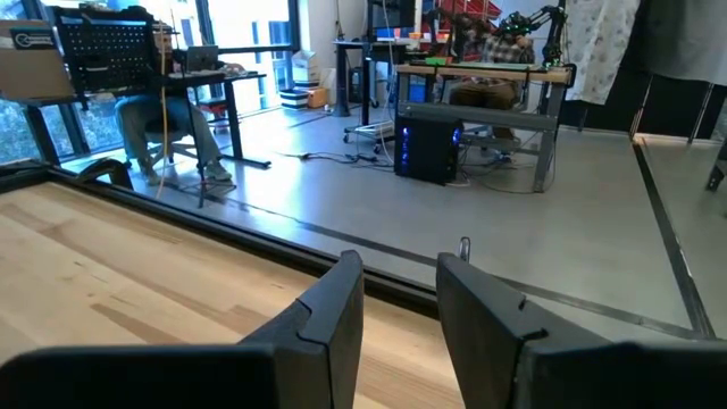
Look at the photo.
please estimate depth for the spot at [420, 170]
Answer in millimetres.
3040 mm

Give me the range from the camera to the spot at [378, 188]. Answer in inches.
114.3 in

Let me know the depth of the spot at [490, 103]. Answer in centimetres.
306.8 cm

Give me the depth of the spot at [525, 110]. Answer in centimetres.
302.5 cm

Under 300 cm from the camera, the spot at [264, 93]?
nope

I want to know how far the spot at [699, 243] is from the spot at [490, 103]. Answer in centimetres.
169.8 cm

